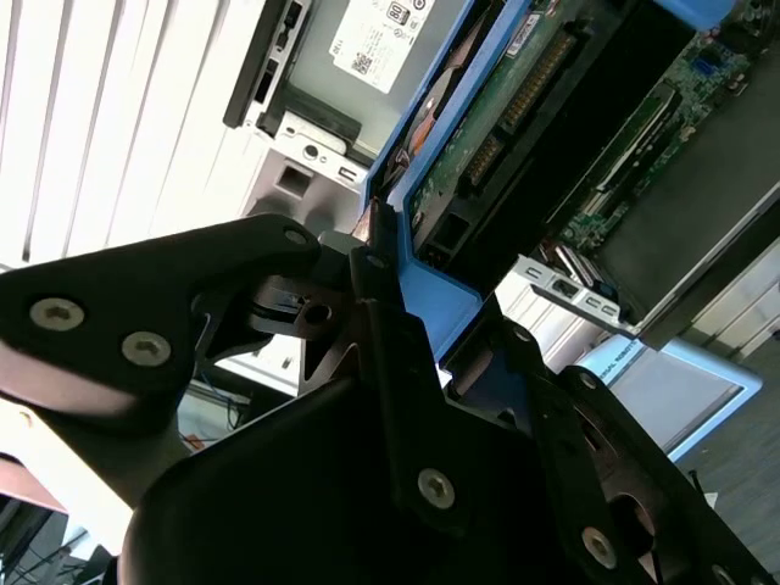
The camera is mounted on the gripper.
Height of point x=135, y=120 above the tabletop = 0.0 inches.
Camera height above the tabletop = 18.7 inches.
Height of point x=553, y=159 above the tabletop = 13.9 inches.
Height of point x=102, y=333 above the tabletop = 16.6 inches.
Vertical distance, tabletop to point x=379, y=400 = 16.5 inches.
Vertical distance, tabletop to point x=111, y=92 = 0.0 inches.
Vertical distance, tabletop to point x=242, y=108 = 6.7 inches.
